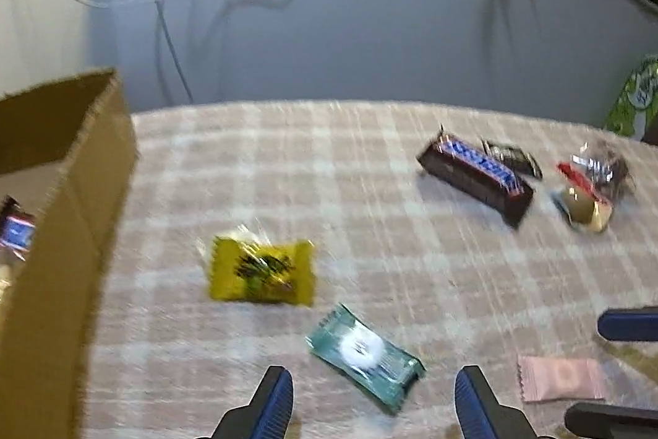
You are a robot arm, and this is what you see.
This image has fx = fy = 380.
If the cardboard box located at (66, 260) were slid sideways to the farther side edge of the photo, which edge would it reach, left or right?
right
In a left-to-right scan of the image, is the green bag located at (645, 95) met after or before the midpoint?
after
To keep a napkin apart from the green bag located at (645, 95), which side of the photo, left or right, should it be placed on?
left
